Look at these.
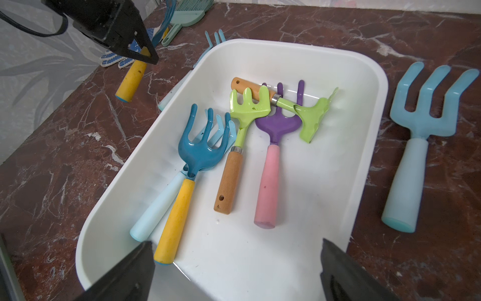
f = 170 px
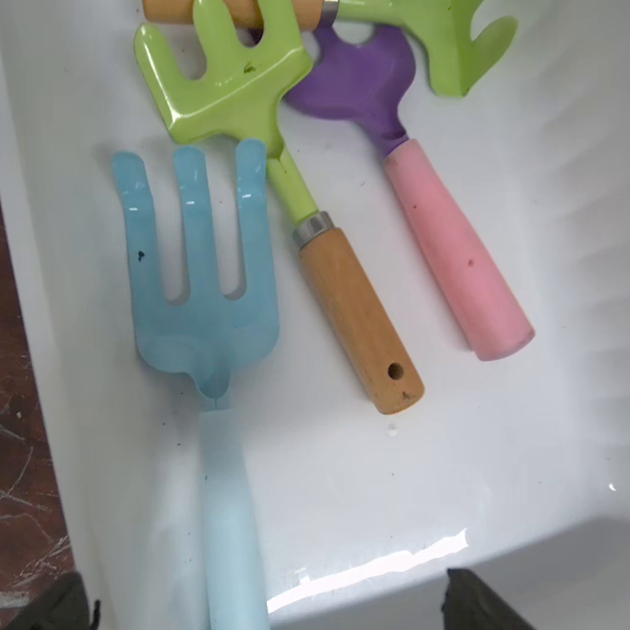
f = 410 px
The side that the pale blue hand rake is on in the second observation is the left.
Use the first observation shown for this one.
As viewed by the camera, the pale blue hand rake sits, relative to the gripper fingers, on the right.
